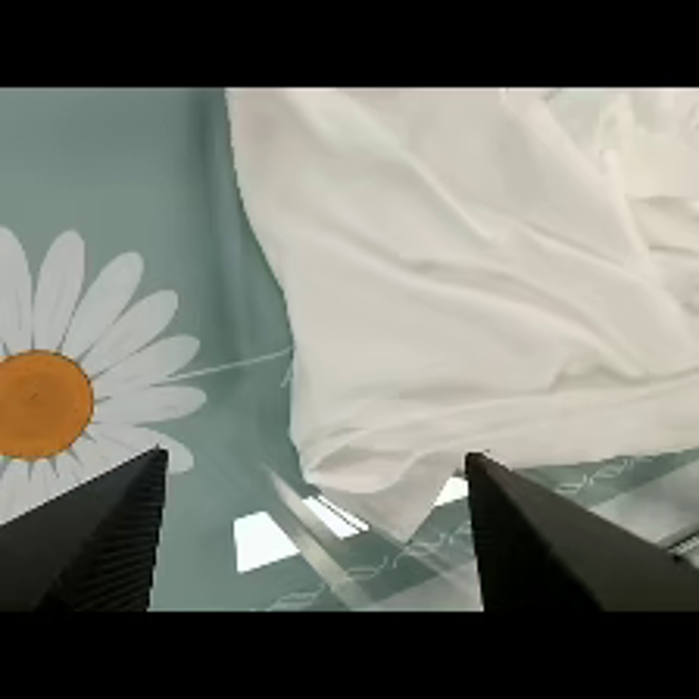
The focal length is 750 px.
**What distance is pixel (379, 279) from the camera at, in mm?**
321 mm

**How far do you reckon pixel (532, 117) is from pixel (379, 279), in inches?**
4.5 in

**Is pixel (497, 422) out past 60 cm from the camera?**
no

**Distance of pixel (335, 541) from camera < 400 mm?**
yes

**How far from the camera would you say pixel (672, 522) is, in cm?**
48.4 cm

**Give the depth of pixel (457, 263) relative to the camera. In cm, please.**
34.4 cm

